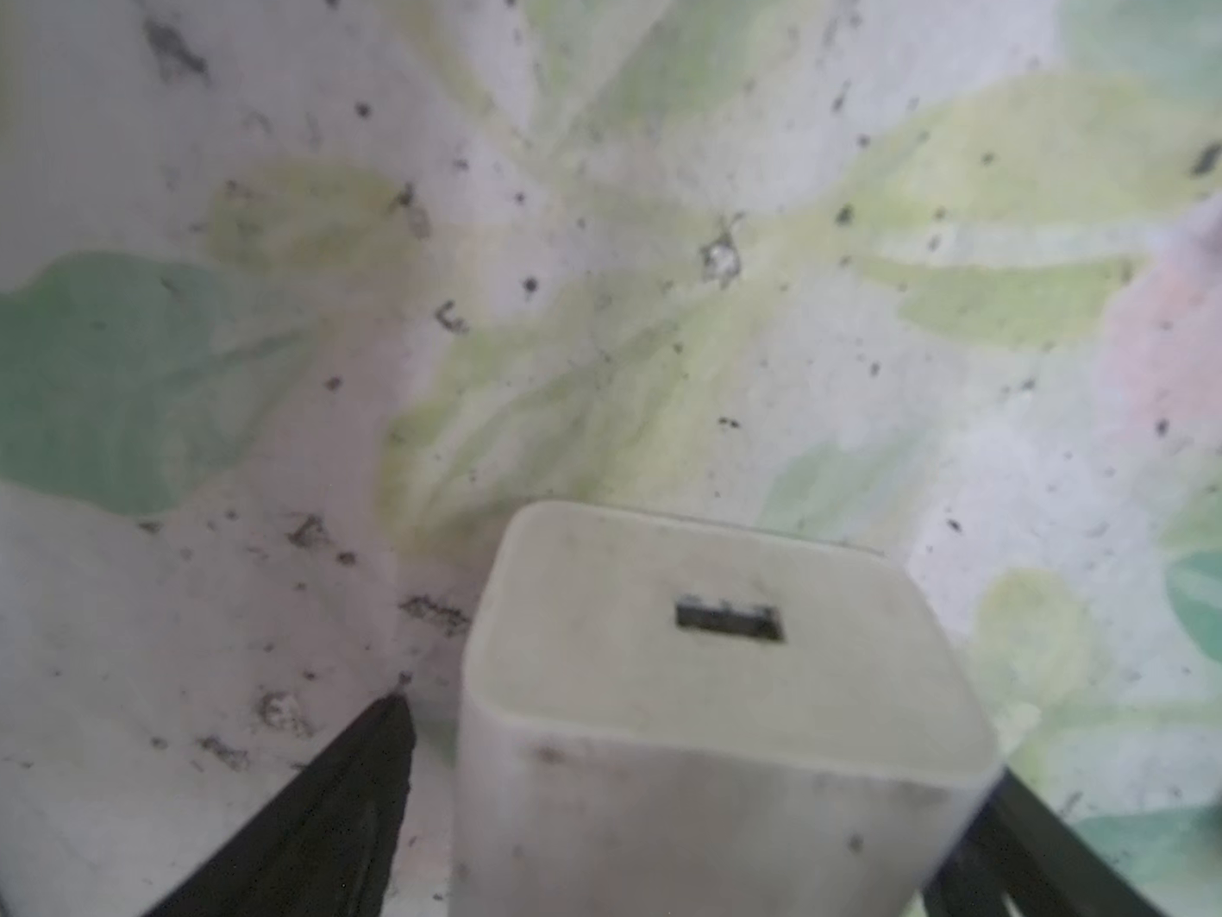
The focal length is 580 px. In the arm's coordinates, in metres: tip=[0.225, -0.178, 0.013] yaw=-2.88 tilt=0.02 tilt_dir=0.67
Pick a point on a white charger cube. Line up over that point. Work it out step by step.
White charger cube: at (731, 750)
Going straight down, the gripper lands at: (660, 733)
Gap right in the picture ≈ 0.007 m
Gap up in the picture ≈ 0.037 m (measured parallel to the ground, though from here the point appears below the landing spot)
Picture right, in the arm's axes = (cos(yaw), sin(yaw)) = (cos(-2.88), sin(-2.88)) = (-0.966, -0.259)
Picture up, in the arm's axes = (-sin(yaw), cos(yaw)) = (0.259, -0.966)
Move = gap right × picture right + gap up × picture up = 0.007 × (-0.966, -0.259) + 0.037 × (0.259, -0.966) = (0.003, -0.038) m
Target = tip + move = (0.225, -0.178) + (0.003, -0.038) = (0.228, -0.216) m
Length of the move = √(0.003² + (-0.038)²) = 0.038 m
Lined up already (within 0.02 m)? 0.038 ≥ 0.02, so no
